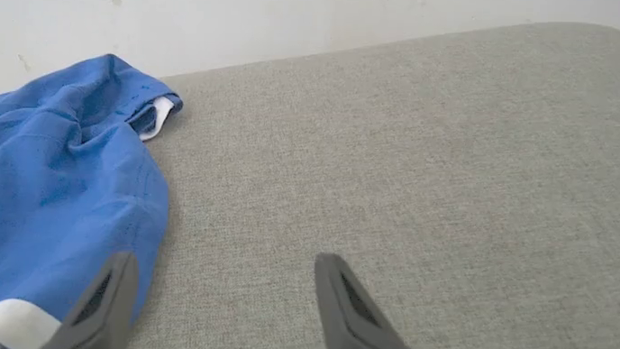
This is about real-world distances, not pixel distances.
Q: distance between the spot at column 487, row 247 and the spot at column 490, row 59?
=> 21.4 cm
Q: distance between the spot at column 164, row 234 and the spot at column 164, row 91?
=> 12.1 cm
Q: distance between the spot at column 1, row 201 and the spot at column 592, row 197?
=> 30.5 cm
